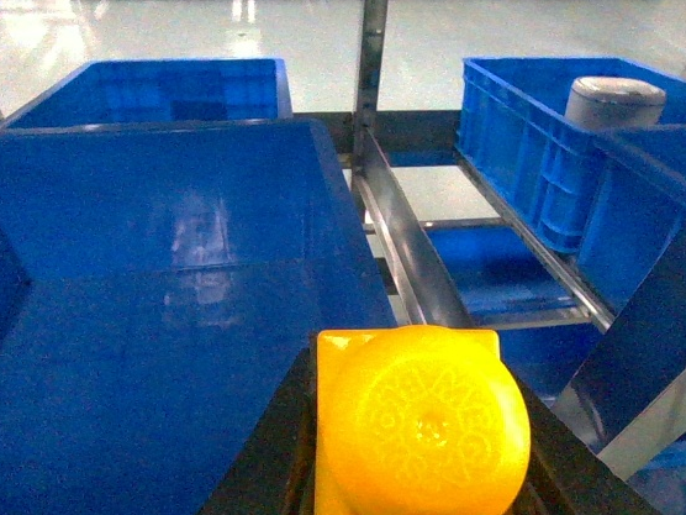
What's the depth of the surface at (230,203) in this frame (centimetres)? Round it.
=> ~53cm.
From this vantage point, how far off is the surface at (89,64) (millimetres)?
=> ~828mm.
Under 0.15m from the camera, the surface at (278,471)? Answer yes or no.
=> Yes.
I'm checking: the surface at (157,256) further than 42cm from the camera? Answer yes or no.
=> Yes.
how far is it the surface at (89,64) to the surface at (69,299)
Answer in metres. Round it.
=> ~0.49m.
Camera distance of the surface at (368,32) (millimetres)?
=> ~833mm.
